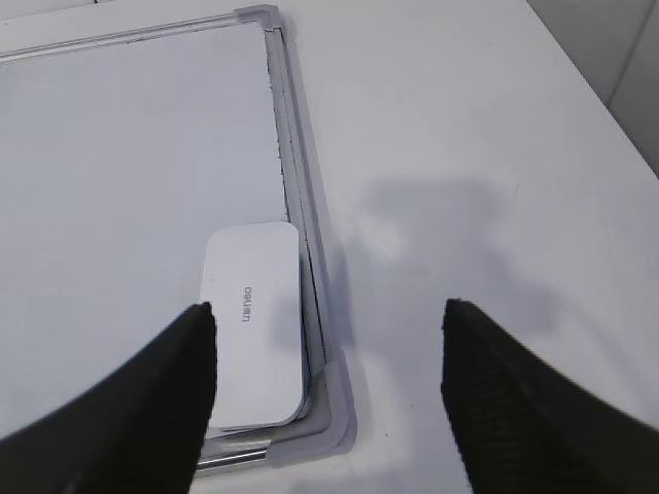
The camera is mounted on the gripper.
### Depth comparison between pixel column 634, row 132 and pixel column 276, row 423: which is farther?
pixel column 634, row 132

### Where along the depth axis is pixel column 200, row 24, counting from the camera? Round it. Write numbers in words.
fifty-three centimetres

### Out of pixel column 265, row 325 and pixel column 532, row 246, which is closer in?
pixel column 265, row 325

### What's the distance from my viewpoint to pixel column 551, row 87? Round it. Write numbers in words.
forty-four centimetres

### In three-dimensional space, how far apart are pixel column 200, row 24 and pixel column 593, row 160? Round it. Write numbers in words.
forty centimetres

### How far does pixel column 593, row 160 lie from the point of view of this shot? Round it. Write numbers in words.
thirty-nine centimetres

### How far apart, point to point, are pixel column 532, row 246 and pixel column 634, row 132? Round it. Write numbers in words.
twenty-three centimetres

